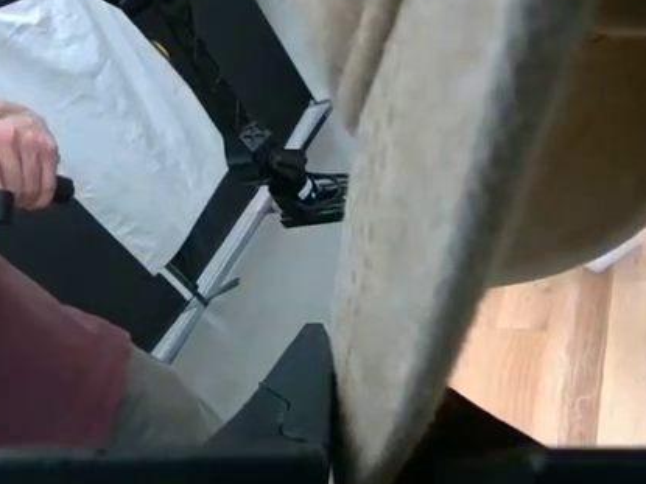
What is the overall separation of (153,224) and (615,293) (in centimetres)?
200.8

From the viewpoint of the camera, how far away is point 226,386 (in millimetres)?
1887

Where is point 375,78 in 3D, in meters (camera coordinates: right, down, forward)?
(0.008, -0.026, 0.083)

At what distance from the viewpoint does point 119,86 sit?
213.7 cm

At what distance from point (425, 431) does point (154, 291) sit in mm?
2258

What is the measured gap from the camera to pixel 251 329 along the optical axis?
2.059 m

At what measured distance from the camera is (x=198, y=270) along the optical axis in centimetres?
236.6

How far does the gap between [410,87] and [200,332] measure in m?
2.289

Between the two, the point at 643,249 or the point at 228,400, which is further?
the point at 228,400

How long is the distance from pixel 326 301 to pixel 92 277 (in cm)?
94.1

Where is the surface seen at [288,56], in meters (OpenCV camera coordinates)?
(-0.217, -1.135, 3.119)

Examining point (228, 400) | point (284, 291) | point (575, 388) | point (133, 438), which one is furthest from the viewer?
point (284, 291)

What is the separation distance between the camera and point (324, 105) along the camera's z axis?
319.3 centimetres

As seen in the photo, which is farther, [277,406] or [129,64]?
[129,64]

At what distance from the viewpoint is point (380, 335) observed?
0.231 feet

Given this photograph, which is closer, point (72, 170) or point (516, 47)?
point (516, 47)

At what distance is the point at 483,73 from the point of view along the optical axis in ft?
0.165

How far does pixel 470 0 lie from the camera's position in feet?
0.175

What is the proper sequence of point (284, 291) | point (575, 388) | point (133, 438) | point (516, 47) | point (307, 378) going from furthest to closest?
point (284, 291), point (133, 438), point (575, 388), point (307, 378), point (516, 47)

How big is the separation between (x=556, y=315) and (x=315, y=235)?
1855 mm

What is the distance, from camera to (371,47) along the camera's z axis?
0.082 m

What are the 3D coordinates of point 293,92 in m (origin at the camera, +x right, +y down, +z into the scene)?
(-0.188, -0.913, 3.111)

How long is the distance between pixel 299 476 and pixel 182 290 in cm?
234.8
